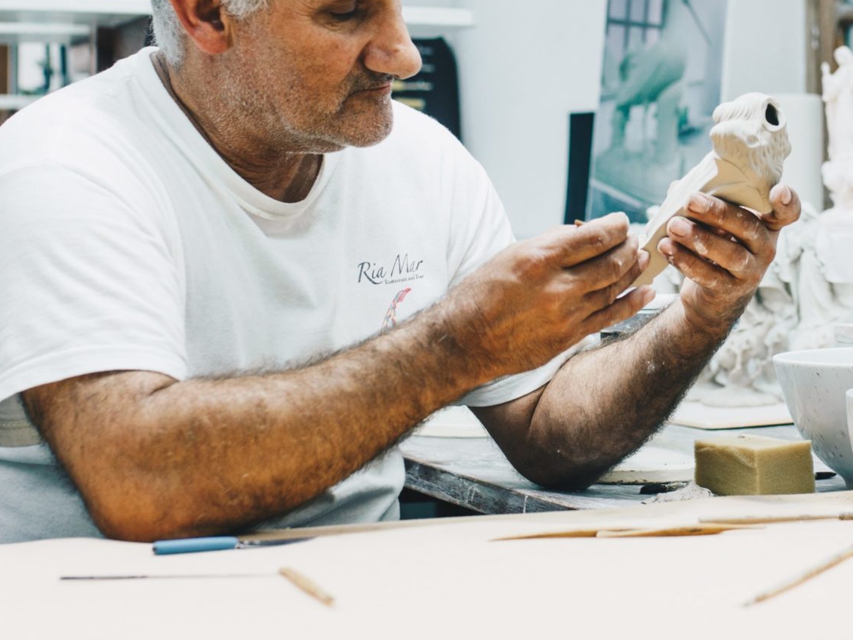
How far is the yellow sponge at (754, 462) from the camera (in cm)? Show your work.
Opposite edges: (695, 465), (812, 465)
Actual size parallel to the image plane ≈ 10.8 cm
Size in pixels = 812 − 695 = 117 px
Focal length ≈ 1370 px
Depth = focal length × actual size ÷ size in pixels = 1370 × 10.8 ÷ 117 = 126.5 cm
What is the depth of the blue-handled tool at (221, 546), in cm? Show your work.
Opposite edges: (152, 550), (311, 537)
Actual size parallel to the image plane ≈ 11.9 cm
Size in pixels = √((311 − 152)² + (550 − 537)²) = 160 px
Depth = focal length × actual size ÷ size in pixels = 1370 × 11.9 ÷ 160 = 101.9 cm
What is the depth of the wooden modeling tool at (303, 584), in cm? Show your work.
Opposite edges: (280, 567), (333, 604)
Actual size parallel to the image plane ≈ 4.2 cm
Size in pixels = √((333 − 280)² + (604 − 567)²) = 65 px
Depth = focal length × actual size ÷ size in pixels = 1370 × 4.2 ÷ 65 = 88.5 cm
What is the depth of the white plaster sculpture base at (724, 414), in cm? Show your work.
Opposite edges: (671, 418), (793, 421)
Actual size parallel to the image plane ≈ 17.3 cm
Size in pixels = √((793 − 671)² + (421 − 418)²) = 122 px
Depth = focal length × actual size ÷ size in pixels = 1370 × 17.3 ÷ 122 = 194.3 cm
